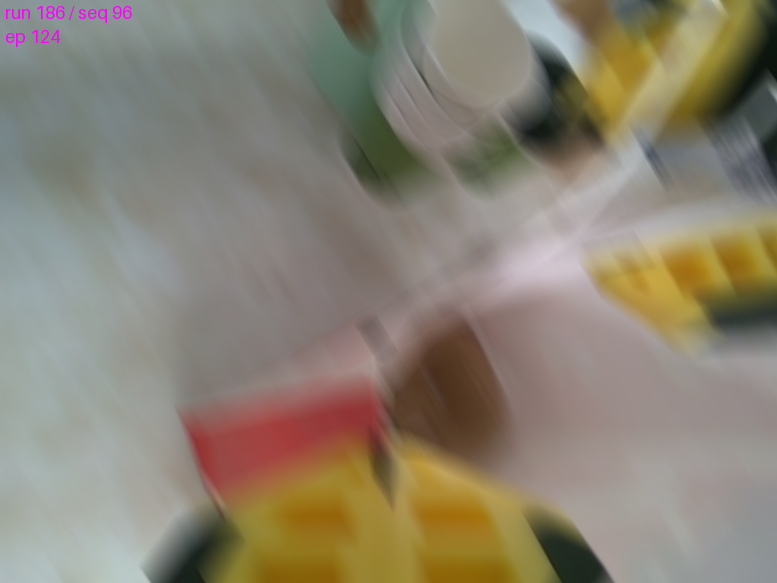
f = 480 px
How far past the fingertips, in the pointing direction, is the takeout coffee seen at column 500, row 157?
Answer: 13.3 inches
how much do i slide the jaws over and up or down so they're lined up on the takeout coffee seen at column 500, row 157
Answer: 3.8 inches right; 0.0 inches up
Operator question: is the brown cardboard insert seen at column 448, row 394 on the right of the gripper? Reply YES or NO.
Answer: YES
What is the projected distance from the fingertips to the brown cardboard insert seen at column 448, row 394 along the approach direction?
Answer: 9.2 inches
